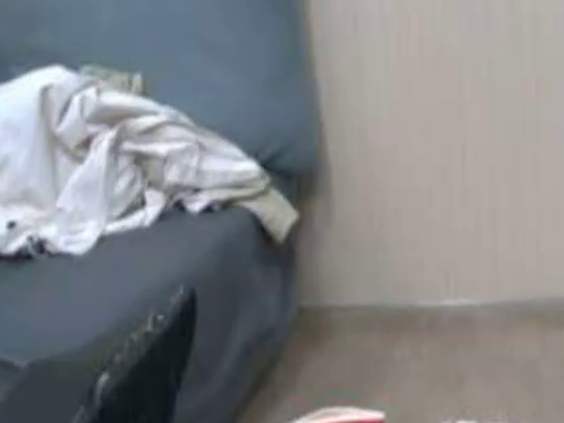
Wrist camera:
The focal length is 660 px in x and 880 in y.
What's the camera depth reading for the surface at (x=224, y=293)?
3.6 feet
How distant is the surface at (x=463, y=105) from the surface at (x=357, y=395)?
1.7 feet
Depth comparison between the surface at (x=86, y=235) and the surface at (x=557, y=97): which is farther?
the surface at (x=557, y=97)
Depth of the surface at (x=357, y=395) from the viewer?
4.0 feet
Distance from camera: which is greater, the surface at (x=463, y=105) or the surface at (x=100, y=218)?
the surface at (x=463, y=105)
